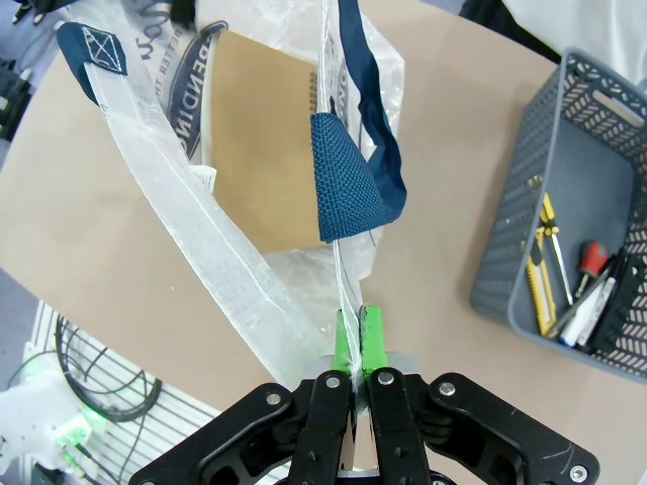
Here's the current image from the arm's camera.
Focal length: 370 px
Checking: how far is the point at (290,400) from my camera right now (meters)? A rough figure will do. 0.10
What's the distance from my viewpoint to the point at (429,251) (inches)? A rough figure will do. 16
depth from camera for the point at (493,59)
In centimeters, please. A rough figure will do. 40
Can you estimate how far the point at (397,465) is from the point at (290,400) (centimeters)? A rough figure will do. 4
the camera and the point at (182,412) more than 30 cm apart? Yep.
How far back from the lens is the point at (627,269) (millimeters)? 335
